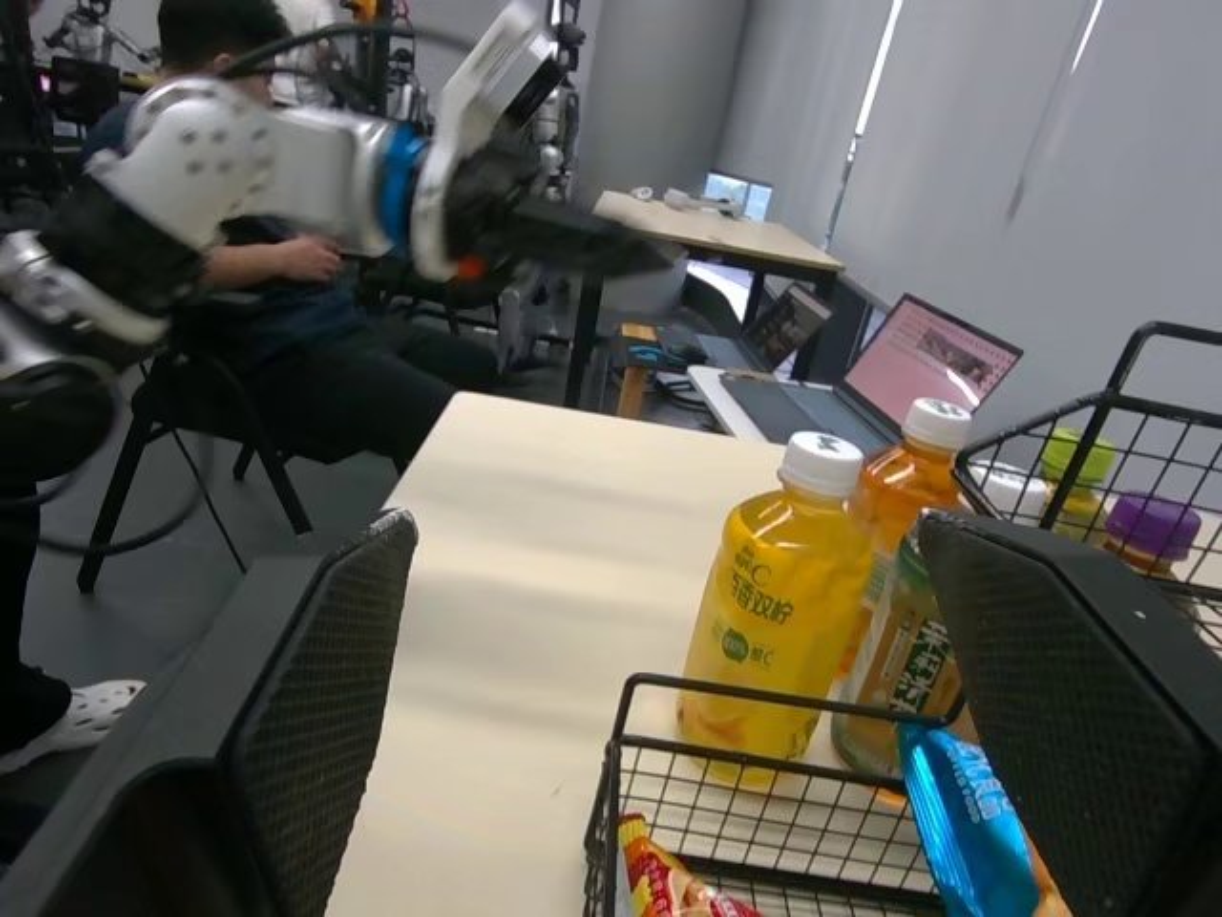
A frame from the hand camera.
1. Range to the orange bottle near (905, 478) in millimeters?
Looking through the camera, the orange bottle near (905, 478) is about 338 mm away.
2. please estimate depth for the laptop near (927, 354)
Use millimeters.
The laptop near (927, 354) sits 1255 mm from the camera.
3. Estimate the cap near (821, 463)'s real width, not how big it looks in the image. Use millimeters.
A grasp on the cap near (821, 463) requires a jaw opening of about 29 mm.
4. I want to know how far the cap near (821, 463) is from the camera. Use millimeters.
The range from the camera to the cap near (821, 463) is 297 mm.
